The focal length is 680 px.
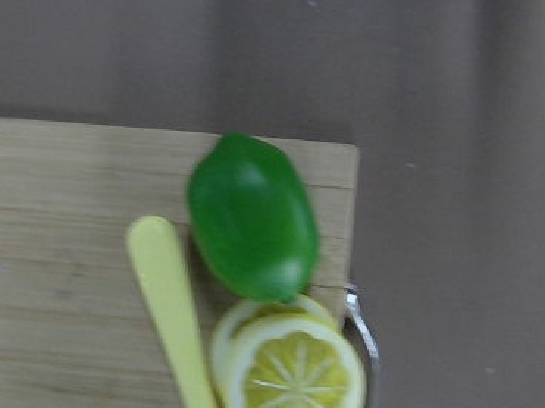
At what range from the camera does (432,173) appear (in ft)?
1.05

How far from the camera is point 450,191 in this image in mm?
320

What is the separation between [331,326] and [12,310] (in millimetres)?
144

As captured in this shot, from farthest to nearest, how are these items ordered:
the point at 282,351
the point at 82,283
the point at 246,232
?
the point at 82,283 → the point at 282,351 → the point at 246,232

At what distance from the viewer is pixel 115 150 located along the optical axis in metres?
0.31

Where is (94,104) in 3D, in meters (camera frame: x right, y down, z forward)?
(-0.085, -0.048, 0.326)

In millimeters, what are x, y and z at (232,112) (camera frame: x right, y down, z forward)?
(-19, -44, 324)

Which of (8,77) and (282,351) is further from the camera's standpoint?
(8,77)

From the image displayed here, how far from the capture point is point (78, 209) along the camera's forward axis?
1.017ft

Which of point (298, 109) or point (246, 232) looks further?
point (298, 109)

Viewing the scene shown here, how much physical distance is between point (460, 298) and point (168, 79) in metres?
0.17

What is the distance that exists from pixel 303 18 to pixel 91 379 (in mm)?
195

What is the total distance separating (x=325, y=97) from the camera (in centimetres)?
32.3

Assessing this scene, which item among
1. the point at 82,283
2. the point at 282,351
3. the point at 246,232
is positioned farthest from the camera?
the point at 82,283

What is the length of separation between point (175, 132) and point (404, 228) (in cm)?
11.6

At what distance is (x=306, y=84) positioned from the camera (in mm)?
324

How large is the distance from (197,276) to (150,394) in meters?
0.06

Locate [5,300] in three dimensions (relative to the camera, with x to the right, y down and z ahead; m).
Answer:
(-0.121, 0.044, 0.309)

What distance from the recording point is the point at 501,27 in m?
0.32

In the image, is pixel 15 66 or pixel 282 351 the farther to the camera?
pixel 15 66

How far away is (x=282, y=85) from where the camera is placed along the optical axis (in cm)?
32.4

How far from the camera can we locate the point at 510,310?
0.32 meters

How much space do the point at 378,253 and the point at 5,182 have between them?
0.576 ft
